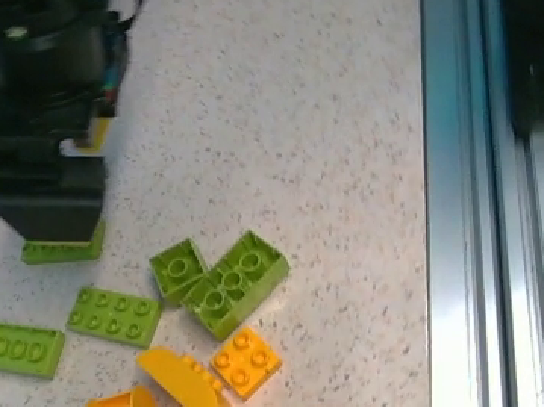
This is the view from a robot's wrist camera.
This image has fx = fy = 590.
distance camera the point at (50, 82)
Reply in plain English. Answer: Looking through the camera, the point at (50, 82) is about 27.4 cm away.
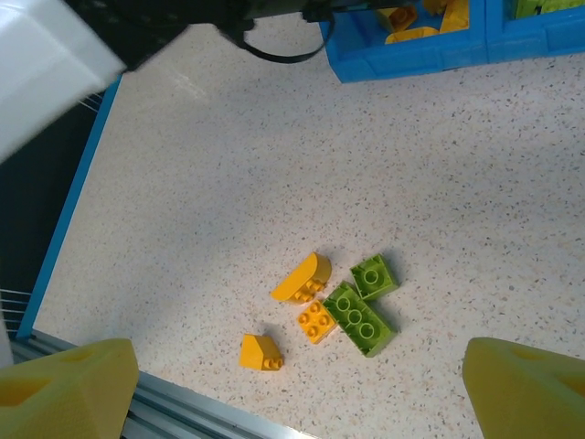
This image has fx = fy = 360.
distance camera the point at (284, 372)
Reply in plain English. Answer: Looking through the camera, the point at (284, 372) is about 35.9 cm away.
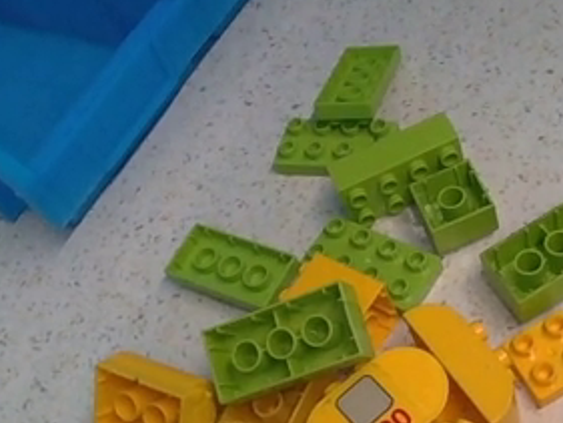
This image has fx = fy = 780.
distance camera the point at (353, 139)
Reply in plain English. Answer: Looking through the camera, the point at (353, 139) is about 42.1 cm away.
